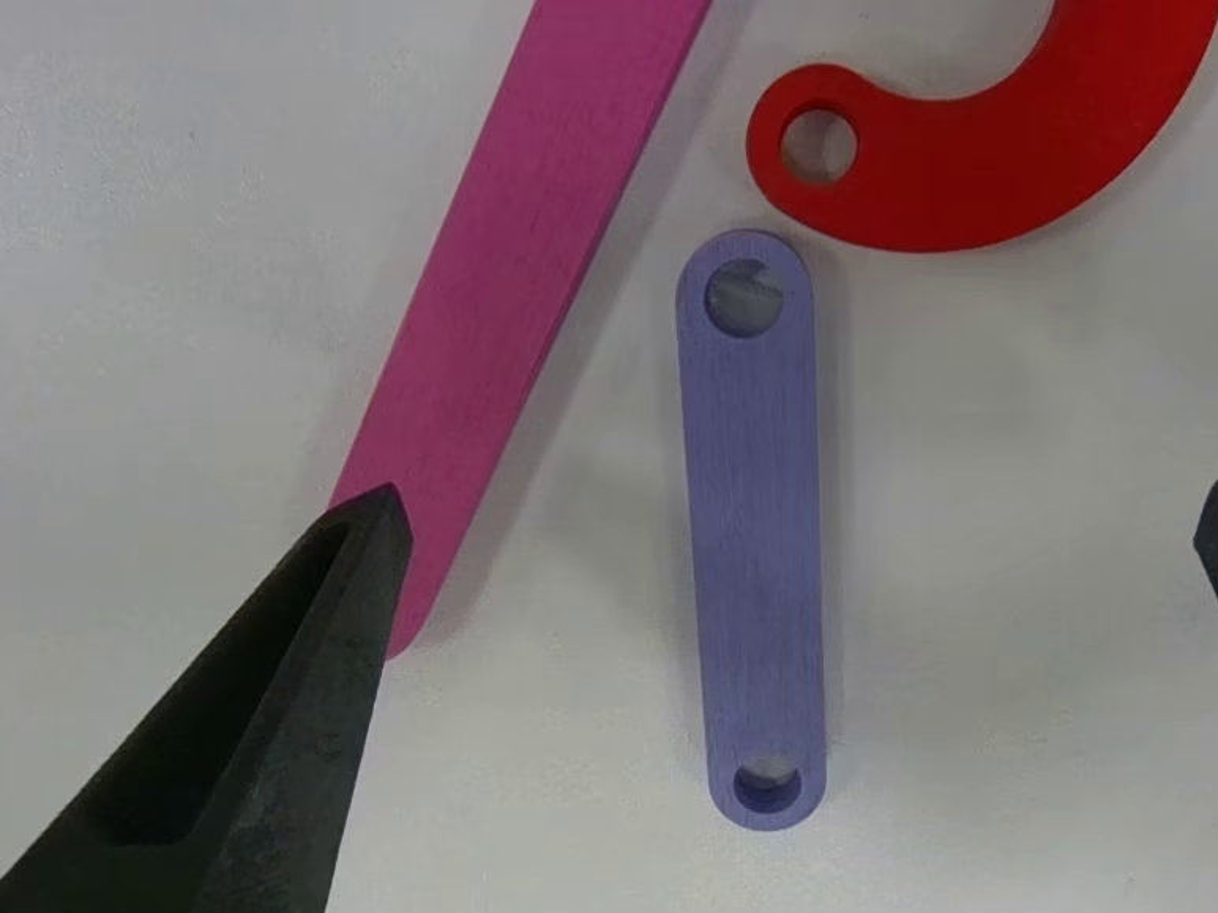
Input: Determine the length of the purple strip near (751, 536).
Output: Probably 8.8 cm.
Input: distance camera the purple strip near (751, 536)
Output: Maybe 14.3 cm.
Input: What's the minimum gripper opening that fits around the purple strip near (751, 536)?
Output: I'd put it at 1.8 cm.
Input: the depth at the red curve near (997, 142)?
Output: Approximately 12.6 cm.
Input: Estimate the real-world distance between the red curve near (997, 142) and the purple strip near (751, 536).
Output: About 6.0 cm apart.
